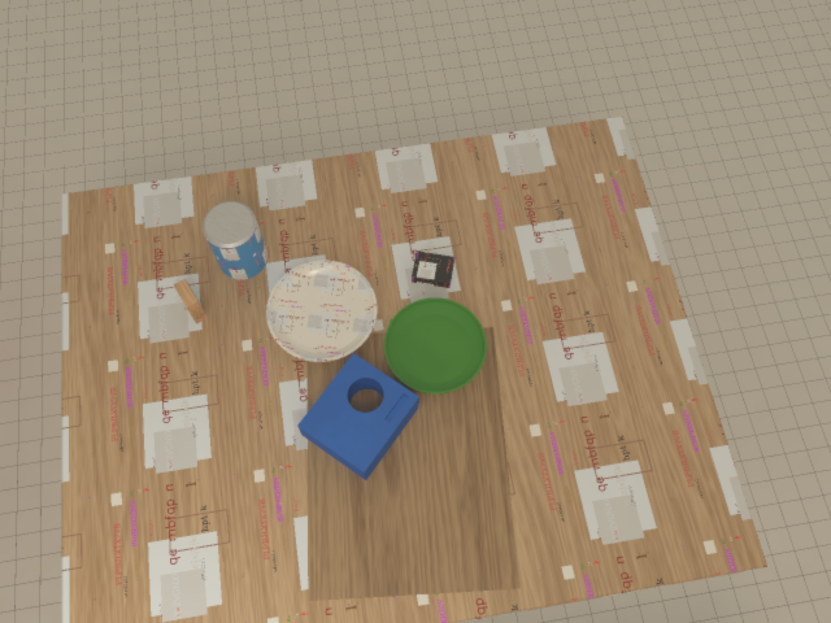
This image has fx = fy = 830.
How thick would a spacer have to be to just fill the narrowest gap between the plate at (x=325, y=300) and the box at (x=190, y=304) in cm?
9

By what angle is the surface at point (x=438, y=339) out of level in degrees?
0

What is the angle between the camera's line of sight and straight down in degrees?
23

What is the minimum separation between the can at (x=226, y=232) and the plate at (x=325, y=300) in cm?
4

